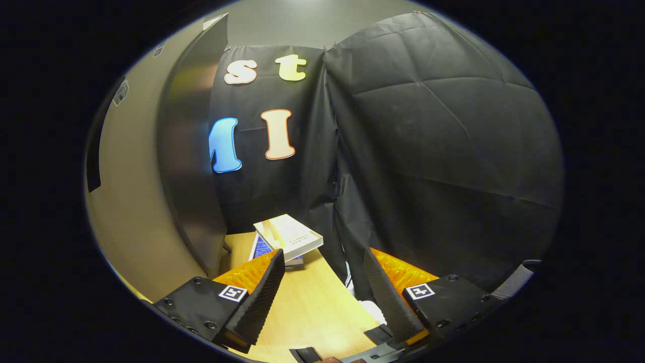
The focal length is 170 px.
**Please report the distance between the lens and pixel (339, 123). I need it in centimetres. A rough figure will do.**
77 cm

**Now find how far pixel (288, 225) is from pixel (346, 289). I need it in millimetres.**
349 mm

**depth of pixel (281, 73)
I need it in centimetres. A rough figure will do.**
68 cm

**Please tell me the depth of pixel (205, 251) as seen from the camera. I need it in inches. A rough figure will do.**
12 in

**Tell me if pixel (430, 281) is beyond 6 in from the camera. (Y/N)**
N

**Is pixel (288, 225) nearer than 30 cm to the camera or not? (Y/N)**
N

